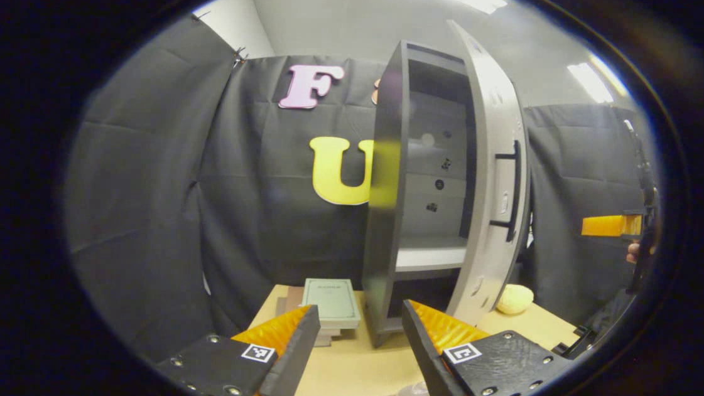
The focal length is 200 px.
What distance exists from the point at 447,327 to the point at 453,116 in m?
0.849

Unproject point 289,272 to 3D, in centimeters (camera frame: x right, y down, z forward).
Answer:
(-29.1, 38.4, 83.5)

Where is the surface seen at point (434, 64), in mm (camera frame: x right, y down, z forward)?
(213, -408, 389)

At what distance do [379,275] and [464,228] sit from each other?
447 mm

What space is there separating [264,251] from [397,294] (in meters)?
0.600

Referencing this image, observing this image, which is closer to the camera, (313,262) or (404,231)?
(404,231)

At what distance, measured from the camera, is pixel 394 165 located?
1.375ft

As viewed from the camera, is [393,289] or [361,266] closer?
[393,289]

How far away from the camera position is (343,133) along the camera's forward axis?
866 millimetres

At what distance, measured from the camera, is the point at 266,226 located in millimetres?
806

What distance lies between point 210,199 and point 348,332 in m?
0.827

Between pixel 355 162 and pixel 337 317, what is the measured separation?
2.255 ft

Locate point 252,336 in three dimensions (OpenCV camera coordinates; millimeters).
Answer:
(-62, 93, 82)

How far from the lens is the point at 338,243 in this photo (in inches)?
33.27

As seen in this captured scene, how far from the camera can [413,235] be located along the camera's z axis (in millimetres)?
709

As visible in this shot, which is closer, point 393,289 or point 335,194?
point 393,289

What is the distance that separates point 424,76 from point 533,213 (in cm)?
101.4

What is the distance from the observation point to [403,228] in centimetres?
70.6

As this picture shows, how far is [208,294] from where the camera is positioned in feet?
2.245

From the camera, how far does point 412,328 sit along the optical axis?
103 mm

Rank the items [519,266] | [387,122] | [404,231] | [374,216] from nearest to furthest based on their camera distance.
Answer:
1. [387,122]
2. [374,216]
3. [404,231]
4. [519,266]

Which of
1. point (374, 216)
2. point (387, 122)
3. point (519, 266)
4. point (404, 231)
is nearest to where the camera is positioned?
point (387, 122)

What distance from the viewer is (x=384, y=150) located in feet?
1.715
